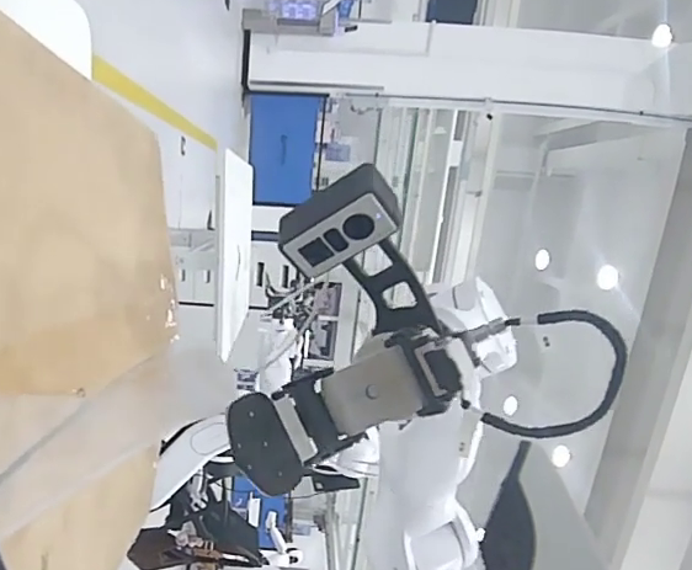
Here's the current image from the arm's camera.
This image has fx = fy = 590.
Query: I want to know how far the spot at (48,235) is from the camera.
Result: 0.18 m
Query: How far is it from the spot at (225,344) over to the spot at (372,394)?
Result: 1.55 m
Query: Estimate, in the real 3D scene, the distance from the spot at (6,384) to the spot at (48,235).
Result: 0.05 m
